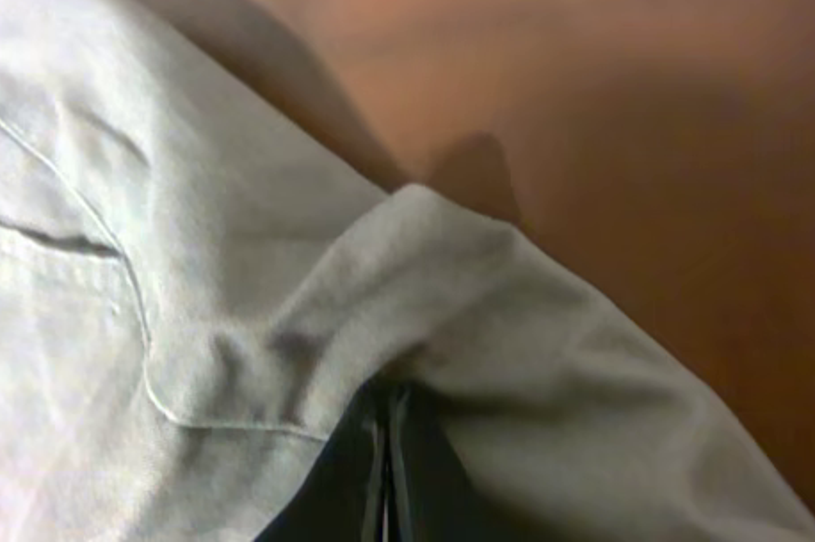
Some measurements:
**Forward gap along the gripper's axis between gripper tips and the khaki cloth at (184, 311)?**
~2.8 cm

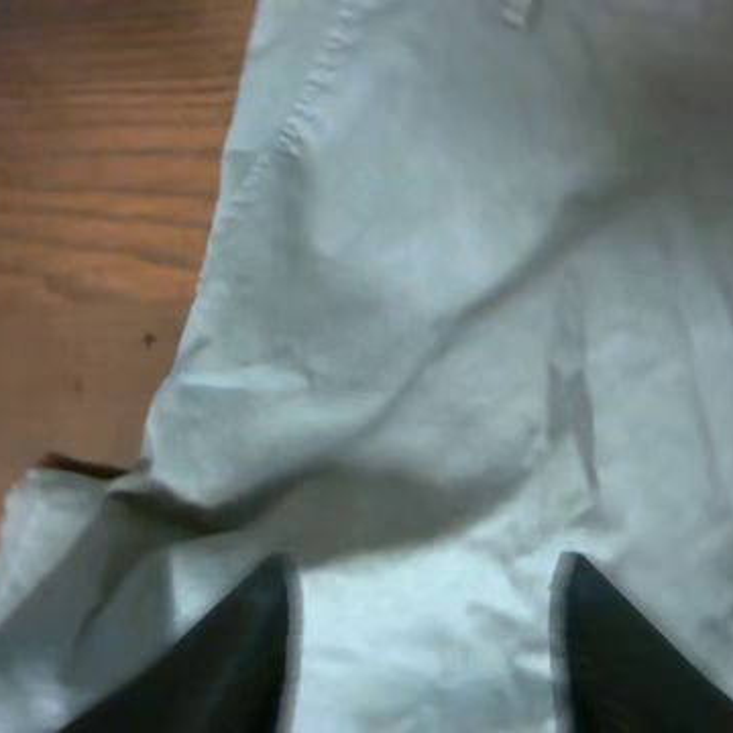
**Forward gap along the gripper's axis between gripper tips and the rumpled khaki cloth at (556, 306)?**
~15.8 cm

